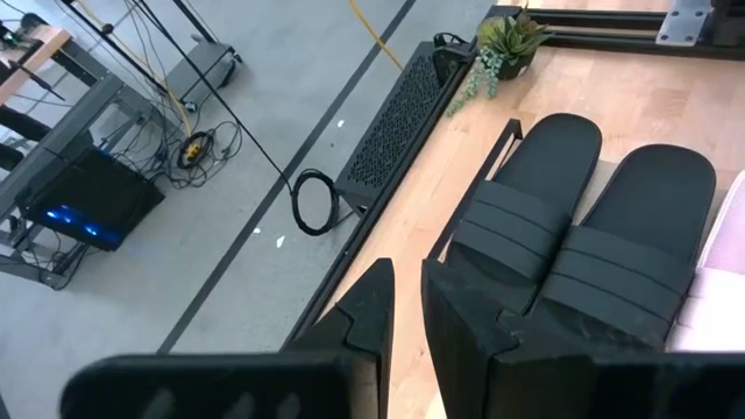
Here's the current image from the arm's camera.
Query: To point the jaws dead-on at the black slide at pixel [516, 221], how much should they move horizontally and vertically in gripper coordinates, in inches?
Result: right 4.4 inches, down 2.6 inches
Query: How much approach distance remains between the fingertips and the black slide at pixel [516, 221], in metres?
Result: ~0.212 metres
